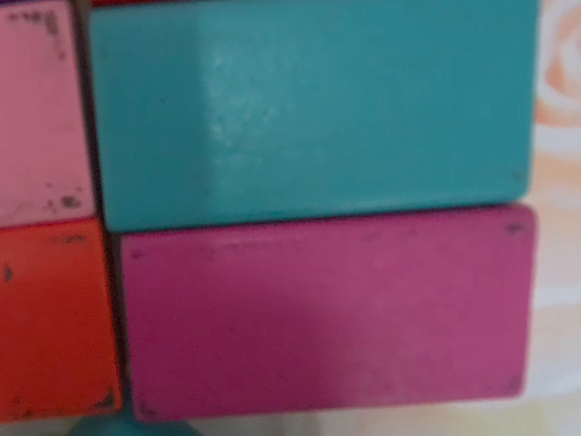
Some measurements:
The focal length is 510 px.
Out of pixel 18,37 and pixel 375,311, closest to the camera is pixel 18,37.
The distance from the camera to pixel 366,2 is 7.7 centimetres.
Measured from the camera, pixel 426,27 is 8.0 centimetres away.
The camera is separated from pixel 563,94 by 10.2 centimetres.
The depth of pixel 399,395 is 9.1 centimetres.
